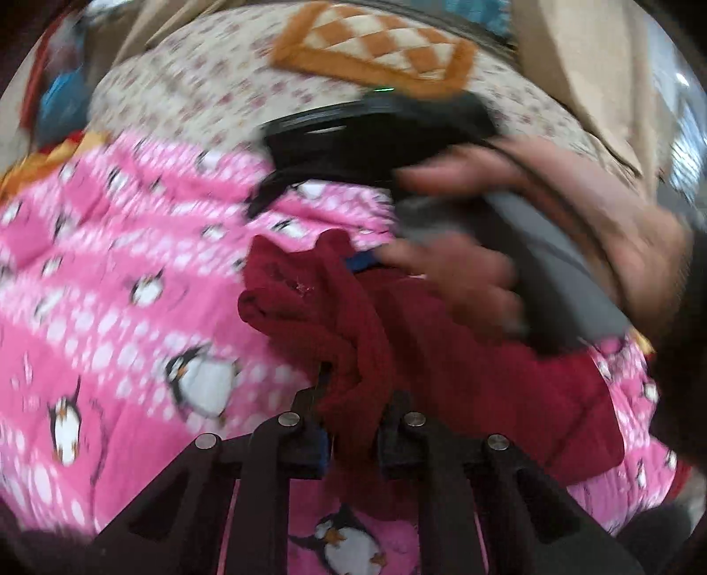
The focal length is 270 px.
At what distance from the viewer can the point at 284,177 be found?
0.136 metres

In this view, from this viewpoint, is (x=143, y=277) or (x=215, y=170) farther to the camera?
(x=215, y=170)

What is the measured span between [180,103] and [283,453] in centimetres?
65.2

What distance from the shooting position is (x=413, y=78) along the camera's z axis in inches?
15.37

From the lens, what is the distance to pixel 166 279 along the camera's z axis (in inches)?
8.21

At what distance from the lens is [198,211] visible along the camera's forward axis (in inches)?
14.11

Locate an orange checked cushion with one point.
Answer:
(375,49)

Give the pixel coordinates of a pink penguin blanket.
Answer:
(109, 274)

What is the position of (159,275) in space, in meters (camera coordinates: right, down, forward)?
(-0.186, -0.020, 0.211)

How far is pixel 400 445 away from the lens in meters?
0.072

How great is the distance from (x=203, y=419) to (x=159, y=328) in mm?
82

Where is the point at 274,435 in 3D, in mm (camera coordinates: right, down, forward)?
(-23, 41, 70)

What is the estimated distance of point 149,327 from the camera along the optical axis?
0.159 m

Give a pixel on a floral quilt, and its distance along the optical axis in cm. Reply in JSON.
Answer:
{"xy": [211, 89], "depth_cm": 38.2}

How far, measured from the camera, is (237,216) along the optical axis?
0.370 meters

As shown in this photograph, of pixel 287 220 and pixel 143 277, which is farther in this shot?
pixel 287 220

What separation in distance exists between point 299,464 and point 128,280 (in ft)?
0.794

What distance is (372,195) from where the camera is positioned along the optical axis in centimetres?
41.4

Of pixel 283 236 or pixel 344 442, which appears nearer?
pixel 344 442

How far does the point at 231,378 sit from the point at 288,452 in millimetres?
102

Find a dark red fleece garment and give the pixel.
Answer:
[446,354]
